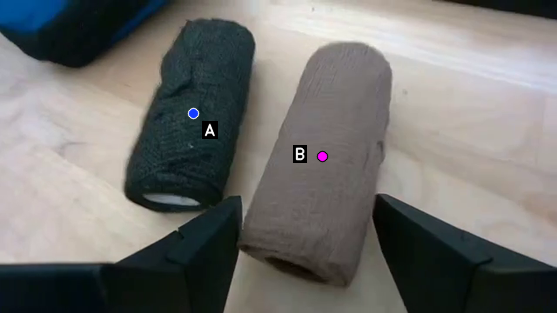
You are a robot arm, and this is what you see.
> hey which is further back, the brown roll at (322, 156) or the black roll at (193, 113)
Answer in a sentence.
The black roll is farther.
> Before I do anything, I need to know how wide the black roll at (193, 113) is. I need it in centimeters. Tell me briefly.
Maybe 4.2 centimeters.
